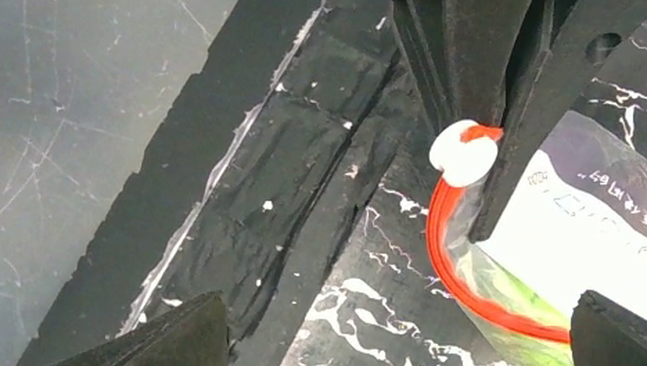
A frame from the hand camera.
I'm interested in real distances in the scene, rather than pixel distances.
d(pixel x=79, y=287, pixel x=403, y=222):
9 inches.
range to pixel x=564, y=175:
8 inches.
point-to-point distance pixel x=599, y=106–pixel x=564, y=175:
8 inches.
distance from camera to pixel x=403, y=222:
16 inches.
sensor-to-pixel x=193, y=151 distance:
17 inches.
